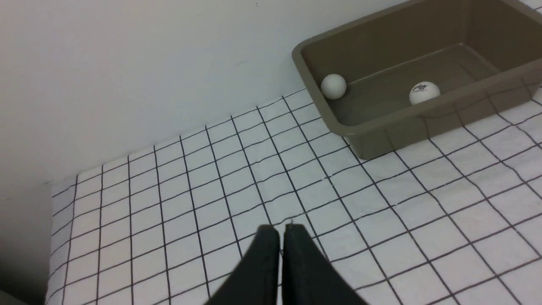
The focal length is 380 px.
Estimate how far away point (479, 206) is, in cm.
43.2
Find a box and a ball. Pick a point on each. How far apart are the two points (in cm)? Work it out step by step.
Box: pixel (458, 43), depth ~ 61.9 cm
Ball: pixel (333, 83), depth ~ 58.6 cm
Difference in the image plane ~ 21.7 cm
Depth difference = 61.9 - 58.6 = 3.3 cm
Straight-line distance = sqrt(difference in the image plane**2 + depth difference**2) = sqrt(21.7**2 + 3.3**2) = 21.9 cm
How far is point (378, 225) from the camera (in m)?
0.451
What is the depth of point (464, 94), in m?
0.430
